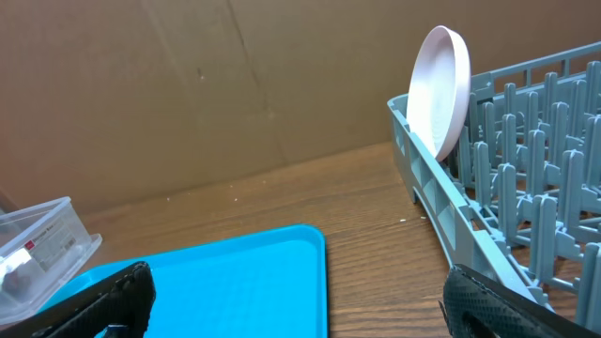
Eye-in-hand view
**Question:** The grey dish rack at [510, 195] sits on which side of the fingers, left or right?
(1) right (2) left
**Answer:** 1

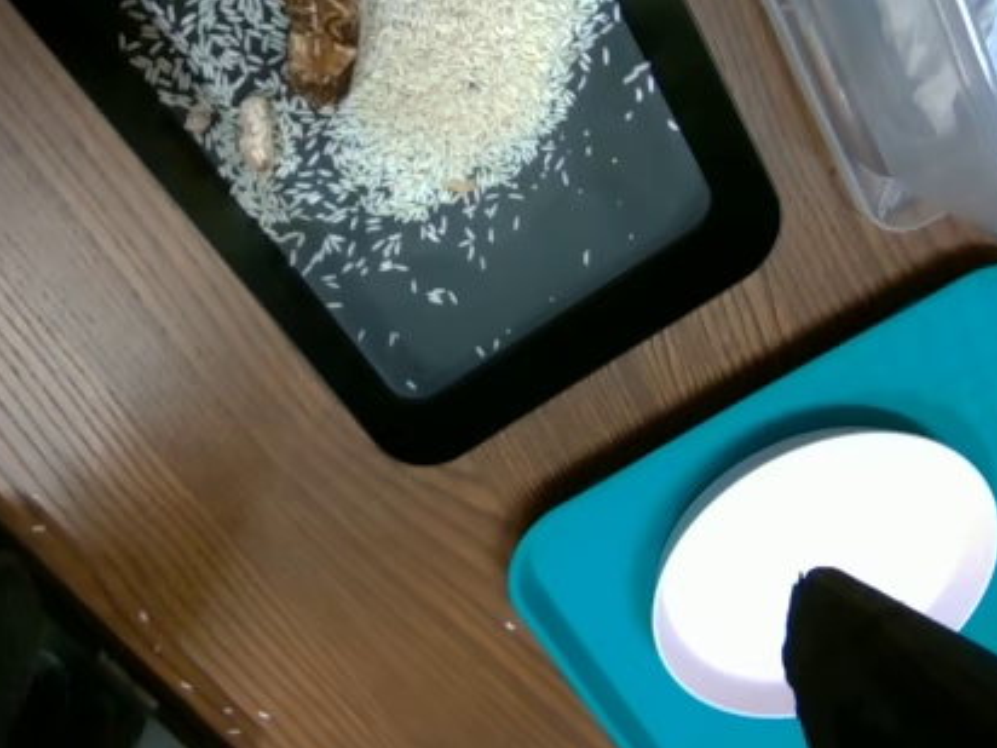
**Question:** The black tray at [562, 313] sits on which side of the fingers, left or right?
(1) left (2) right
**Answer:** 2

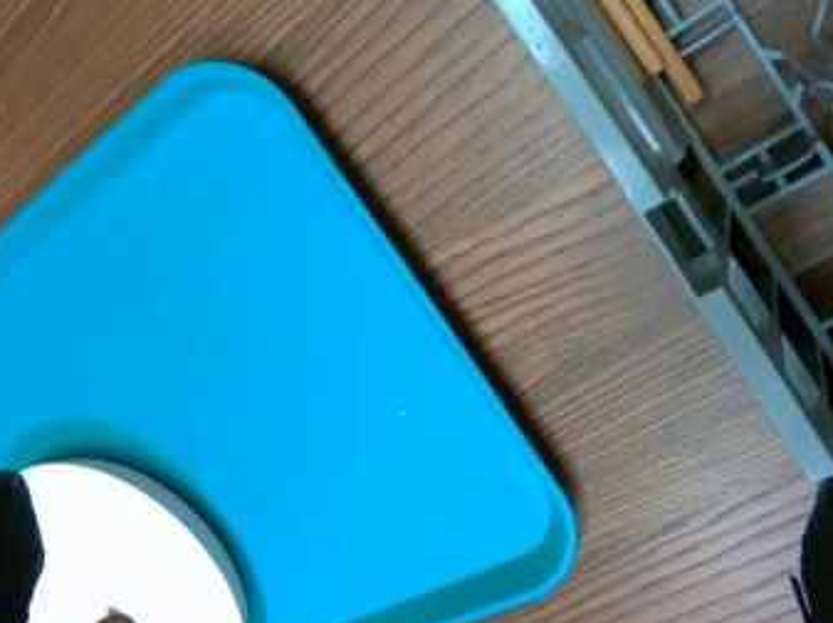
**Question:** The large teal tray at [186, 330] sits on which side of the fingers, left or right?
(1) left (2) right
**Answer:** 1

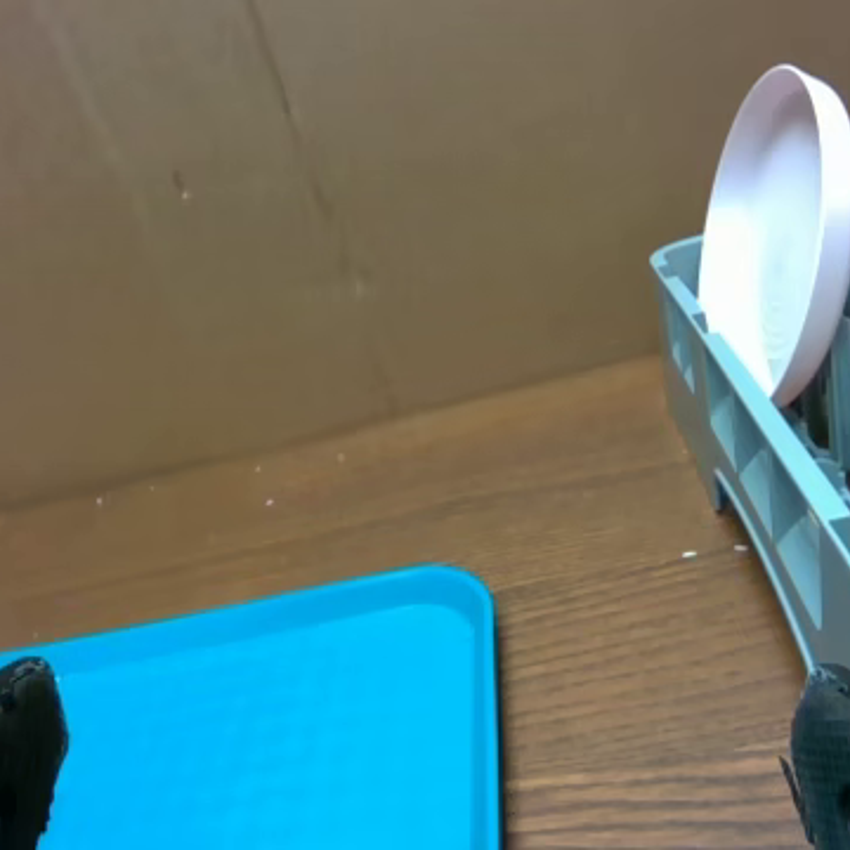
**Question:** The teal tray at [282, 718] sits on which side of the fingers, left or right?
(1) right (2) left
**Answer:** 2

